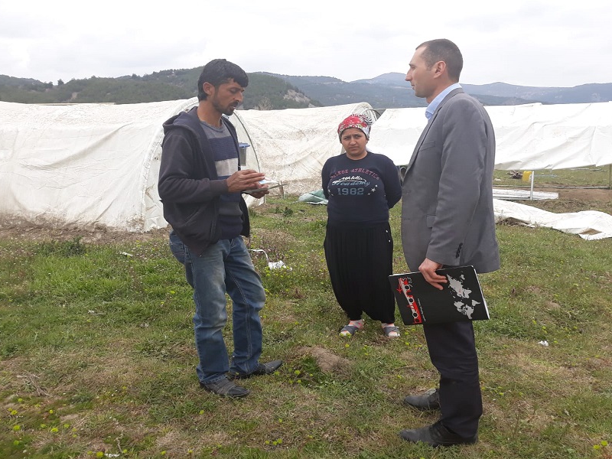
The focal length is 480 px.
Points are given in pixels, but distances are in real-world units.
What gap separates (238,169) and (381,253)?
1.59m

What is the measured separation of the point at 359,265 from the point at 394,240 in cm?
435

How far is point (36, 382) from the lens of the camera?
11.7 feet

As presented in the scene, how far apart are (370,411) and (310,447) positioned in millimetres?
562

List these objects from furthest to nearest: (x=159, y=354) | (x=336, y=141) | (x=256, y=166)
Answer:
(x=336, y=141), (x=256, y=166), (x=159, y=354)

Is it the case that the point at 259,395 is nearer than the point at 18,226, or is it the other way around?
the point at 259,395

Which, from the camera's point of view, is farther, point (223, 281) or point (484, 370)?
point (484, 370)

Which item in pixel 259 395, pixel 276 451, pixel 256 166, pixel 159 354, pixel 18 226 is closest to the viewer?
pixel 276 451

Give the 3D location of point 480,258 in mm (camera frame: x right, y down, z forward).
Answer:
(918, 155, 2521)

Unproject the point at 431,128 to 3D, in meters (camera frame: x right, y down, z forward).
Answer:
(0.65, -0.52, 2.48)

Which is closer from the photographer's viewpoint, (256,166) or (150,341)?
(150,341)

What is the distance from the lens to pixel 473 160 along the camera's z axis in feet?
7.59

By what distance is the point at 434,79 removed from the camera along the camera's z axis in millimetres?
2538

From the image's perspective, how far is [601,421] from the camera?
10.0ft

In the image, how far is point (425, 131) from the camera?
2.55 m

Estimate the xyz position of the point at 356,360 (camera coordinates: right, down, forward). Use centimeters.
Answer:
(41, 106, 390)

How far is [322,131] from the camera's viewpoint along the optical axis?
1722cm

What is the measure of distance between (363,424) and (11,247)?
6893mm

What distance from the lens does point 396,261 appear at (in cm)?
714

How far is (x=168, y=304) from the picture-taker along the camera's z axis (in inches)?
202

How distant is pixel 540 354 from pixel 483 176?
2451mm

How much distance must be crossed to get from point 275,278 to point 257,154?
8949 mm

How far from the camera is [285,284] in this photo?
577cm
